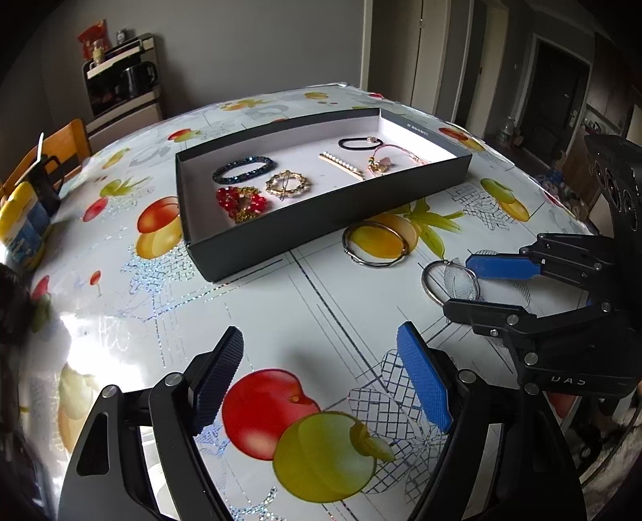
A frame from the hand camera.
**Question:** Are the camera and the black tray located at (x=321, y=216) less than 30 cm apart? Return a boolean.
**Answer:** True

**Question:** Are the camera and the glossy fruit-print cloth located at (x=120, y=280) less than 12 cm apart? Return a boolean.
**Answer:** False

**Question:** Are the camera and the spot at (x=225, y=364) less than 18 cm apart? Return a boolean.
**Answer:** True

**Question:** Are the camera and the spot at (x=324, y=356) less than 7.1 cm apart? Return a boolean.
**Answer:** False

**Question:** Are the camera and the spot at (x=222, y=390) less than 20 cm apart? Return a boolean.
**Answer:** True

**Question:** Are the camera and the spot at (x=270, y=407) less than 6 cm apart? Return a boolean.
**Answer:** False

